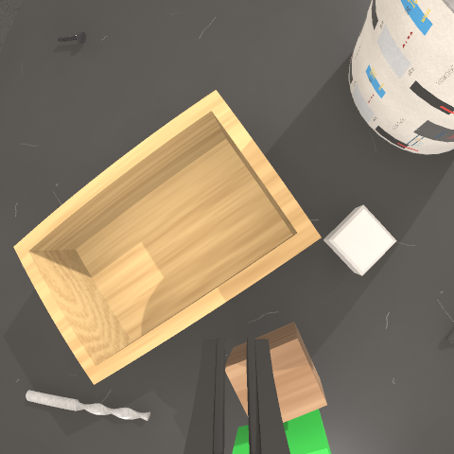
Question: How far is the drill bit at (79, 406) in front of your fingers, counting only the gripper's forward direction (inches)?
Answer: 1.2 in

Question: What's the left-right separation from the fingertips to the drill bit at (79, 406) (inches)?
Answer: left 3.3 in

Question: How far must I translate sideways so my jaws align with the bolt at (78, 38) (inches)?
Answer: left 3.5 in

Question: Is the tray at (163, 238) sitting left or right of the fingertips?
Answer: left

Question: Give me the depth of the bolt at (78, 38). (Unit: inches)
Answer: 7.5 in

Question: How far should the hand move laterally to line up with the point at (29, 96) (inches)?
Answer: left 4.8 in

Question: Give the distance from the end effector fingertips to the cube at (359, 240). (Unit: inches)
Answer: 3.0 in

